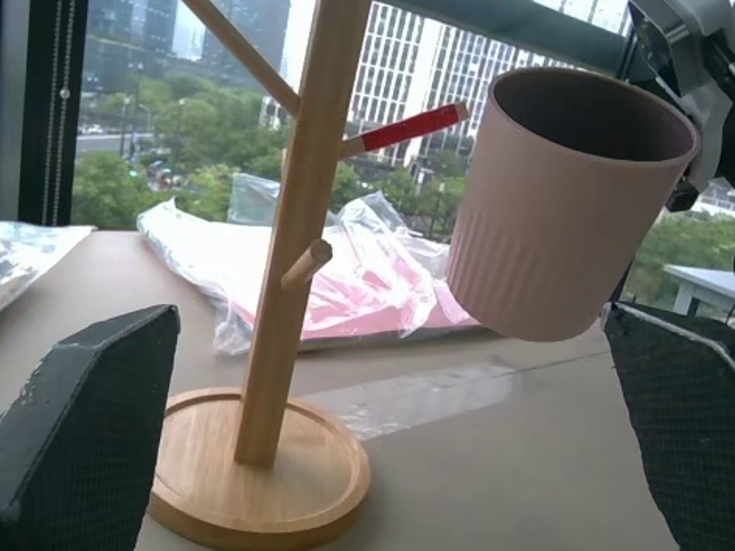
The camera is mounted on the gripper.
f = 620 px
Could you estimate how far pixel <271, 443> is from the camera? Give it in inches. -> 12.9
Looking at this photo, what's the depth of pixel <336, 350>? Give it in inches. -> 20.6
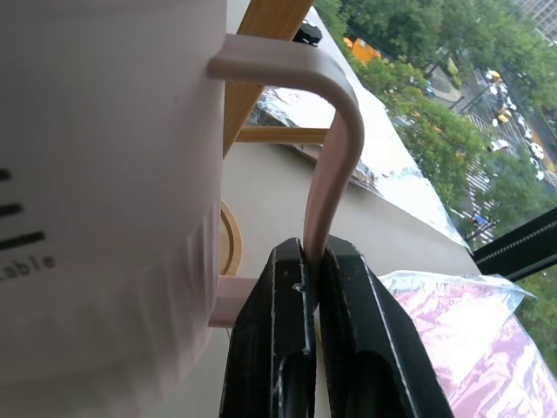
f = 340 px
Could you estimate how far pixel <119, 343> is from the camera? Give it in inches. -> 3.2
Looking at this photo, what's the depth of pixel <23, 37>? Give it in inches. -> 2.0
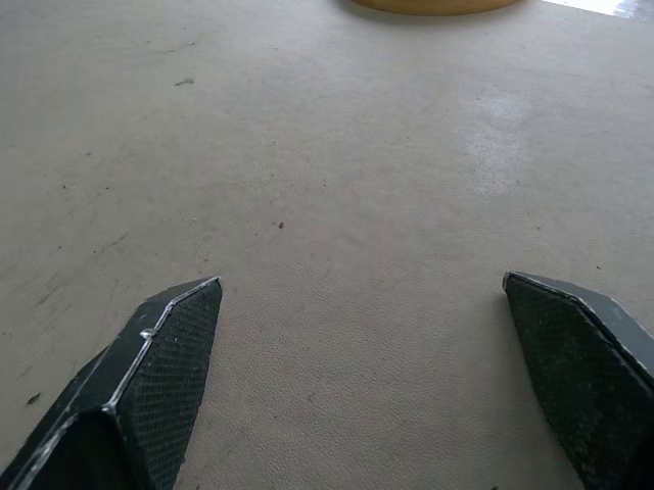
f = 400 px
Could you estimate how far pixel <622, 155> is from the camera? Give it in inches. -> 5.4
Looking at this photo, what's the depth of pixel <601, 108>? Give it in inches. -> 6.1
